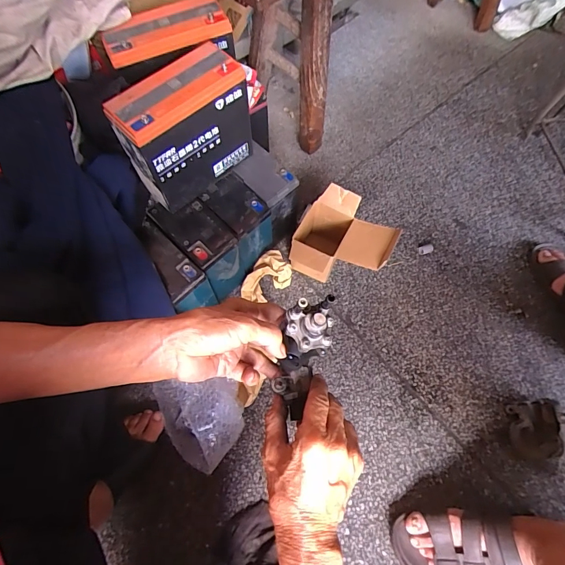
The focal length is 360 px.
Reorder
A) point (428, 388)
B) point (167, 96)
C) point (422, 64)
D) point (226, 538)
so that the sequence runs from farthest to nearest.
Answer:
1. point (422, 64)
2. point (428, 388)
3. point (226, 538)
4. point (167, 96)

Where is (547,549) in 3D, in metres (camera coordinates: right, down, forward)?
(0.336, 0.338, 0.462)

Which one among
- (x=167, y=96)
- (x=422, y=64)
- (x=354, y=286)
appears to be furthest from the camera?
(x=422, y=64)

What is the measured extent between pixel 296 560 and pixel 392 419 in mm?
400

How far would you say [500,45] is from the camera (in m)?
1.032

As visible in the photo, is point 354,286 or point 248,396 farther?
point 354,286

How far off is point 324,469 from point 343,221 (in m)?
0.479

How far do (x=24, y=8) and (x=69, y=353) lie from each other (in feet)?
1.417

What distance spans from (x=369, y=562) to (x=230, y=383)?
341 millimetres

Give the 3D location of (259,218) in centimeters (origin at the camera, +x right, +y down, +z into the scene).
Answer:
(-4.0, -10.9, 61.7)

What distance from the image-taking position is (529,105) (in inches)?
36.27

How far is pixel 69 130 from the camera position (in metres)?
0.496

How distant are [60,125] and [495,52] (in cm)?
112.1

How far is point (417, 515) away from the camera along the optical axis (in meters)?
0.551

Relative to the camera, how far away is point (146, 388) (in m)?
0.662

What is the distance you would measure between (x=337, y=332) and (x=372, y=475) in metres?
0.247

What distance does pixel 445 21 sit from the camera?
1.055 metres

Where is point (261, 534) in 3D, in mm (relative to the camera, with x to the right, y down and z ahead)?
(-32, 389, 565)

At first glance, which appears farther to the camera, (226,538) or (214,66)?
(226,538)

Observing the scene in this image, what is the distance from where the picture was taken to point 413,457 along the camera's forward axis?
2.002 ft

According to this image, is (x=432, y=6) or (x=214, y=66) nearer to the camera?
(x=214, y=66)

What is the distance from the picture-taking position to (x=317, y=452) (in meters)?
0.291

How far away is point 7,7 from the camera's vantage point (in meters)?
0.427
